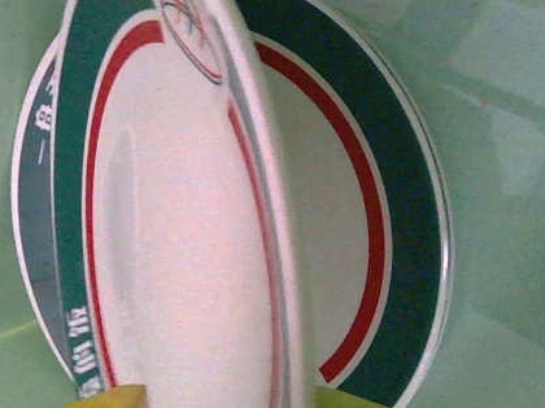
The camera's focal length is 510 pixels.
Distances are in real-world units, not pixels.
What distance separates the spot at pixel (x=532, y=268) from the spot at pixel (x=482, y=334)? -> 2.4 centimeters
The spot at pixel (x=100, y=115) is how far from the spot at pixel (x=500, y=35)? -> 11.6 centimeters
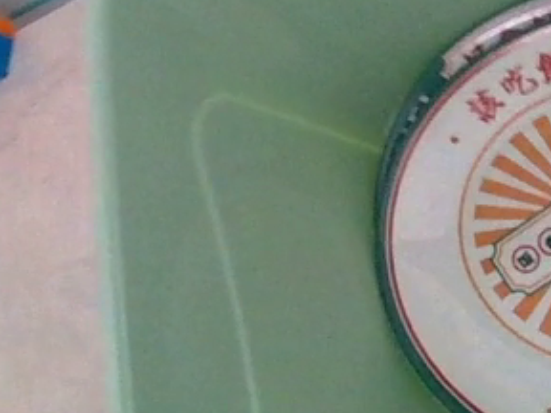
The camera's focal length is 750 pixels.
What distance separates the spot at pixel (x=349, y=322) from the spot at pixel (x=182, y=297)? -> 9.3 centimeters
The spot at pixel (x=316, y=272) is how far from the spot at pixel (x=142, y=92)? -> 10.4 centimeters
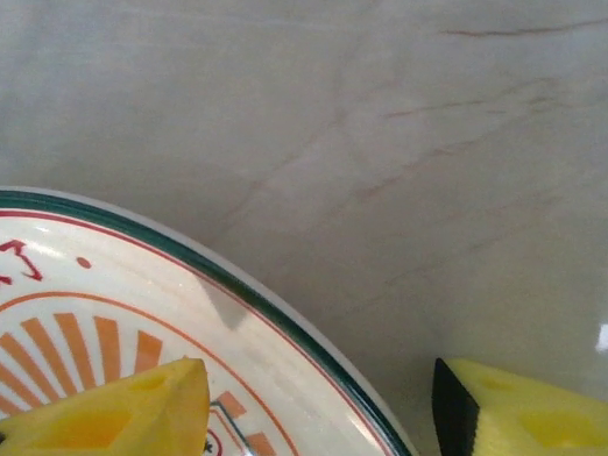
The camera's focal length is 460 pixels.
What distance separates the spot at pixel (x=174, y=373) from the spot at pixel (x=69, y=42)? -> 7.2 centimeters
The spot at pixel (x=264, y=100) is how far from the spot at pixel (x=213, y=209)? -> 2.6 centimeters
